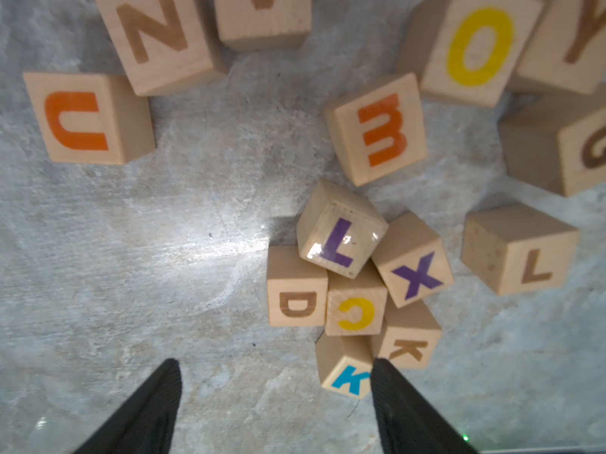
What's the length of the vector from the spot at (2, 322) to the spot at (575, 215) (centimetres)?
approx 36.3 centimetres
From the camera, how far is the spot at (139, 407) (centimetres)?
Maybe 6.6 centimetres.
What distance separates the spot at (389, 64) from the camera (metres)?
Roughly 0.115 metres.
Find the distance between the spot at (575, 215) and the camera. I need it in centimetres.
15.5 centimetres, roughly.
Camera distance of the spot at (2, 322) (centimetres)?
Looks like 15.7 centimetres.
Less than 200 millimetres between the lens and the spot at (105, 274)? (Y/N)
Y.
